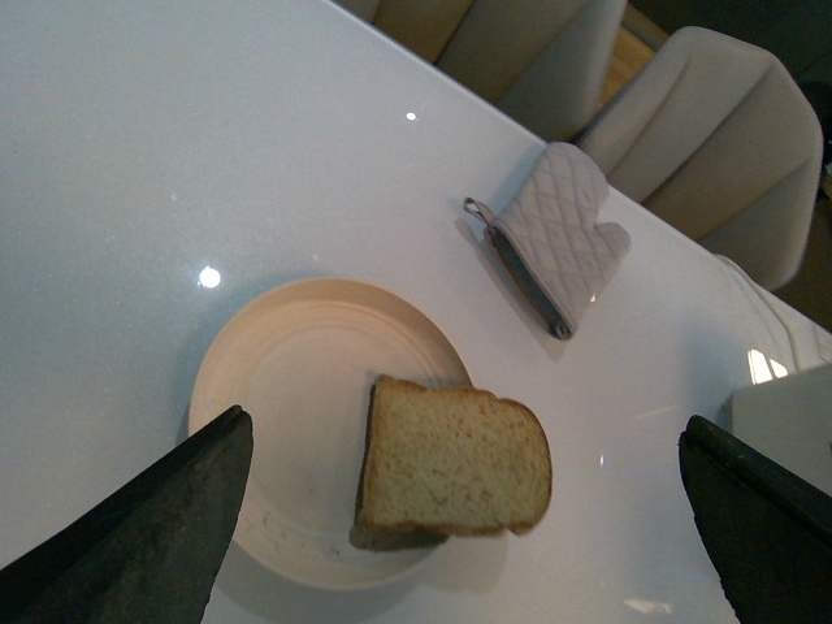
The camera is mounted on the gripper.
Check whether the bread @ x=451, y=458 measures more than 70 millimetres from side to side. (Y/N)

Y

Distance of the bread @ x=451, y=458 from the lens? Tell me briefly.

Measured from the camera, the bread @ x=451, y=458 is 36.7 centimetres away.

